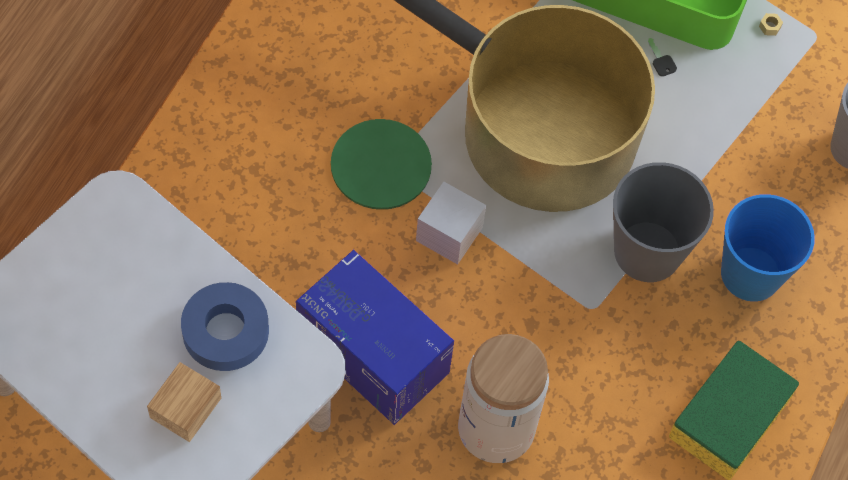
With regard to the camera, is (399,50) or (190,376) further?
(399,50)

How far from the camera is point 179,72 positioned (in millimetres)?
2138

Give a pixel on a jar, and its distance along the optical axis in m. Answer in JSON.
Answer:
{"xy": [503, 398], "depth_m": 1.512}

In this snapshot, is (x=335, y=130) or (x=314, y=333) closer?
(x=314, y=333)

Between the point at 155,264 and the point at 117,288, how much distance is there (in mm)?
37

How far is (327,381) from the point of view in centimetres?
151.1

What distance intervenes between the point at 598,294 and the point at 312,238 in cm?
26.8

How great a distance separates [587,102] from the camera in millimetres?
1797

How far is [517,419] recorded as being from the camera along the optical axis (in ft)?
5.040

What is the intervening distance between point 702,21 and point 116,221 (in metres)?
0.606

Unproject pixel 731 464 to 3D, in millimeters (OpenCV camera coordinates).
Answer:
(264, 193, 1607)

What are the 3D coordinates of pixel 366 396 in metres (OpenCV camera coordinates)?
(-0.051, 0.138, 1.649)

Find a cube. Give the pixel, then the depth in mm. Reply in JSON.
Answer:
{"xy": [450, 222], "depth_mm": 1687}

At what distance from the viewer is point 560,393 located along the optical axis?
65.62 inches

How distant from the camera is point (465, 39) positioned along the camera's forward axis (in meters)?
1.717

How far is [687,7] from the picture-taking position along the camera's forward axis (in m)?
1.789

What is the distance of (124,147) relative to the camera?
6.815 feet

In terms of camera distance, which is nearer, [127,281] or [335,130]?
[127,281]

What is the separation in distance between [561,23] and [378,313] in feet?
1.140
